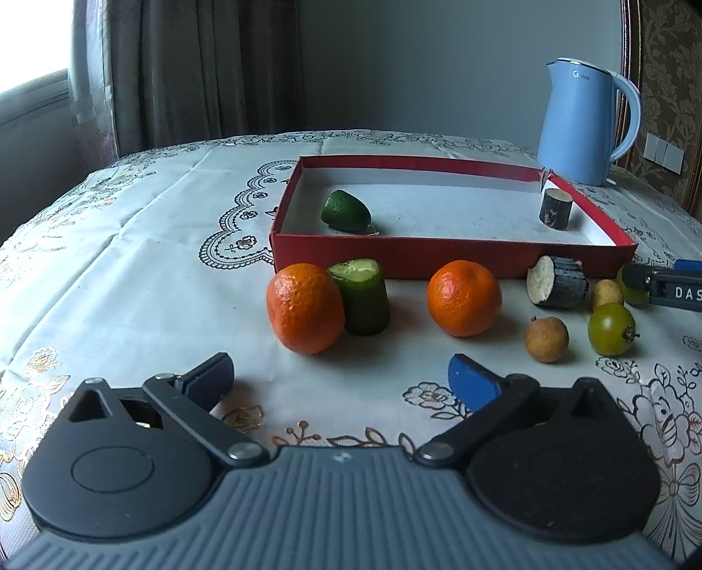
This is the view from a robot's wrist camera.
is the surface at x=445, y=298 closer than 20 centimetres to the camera yes
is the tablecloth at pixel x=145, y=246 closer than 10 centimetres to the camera no
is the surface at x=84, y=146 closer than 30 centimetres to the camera no
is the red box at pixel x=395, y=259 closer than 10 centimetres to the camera no
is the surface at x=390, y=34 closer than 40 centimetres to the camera no
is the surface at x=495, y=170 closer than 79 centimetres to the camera yes
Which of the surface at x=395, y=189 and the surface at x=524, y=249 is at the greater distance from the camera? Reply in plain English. Of the surface at x=395, y=189 and the surface at x=524, y=249, the one sitting further away is the surface at x=395, y=189.
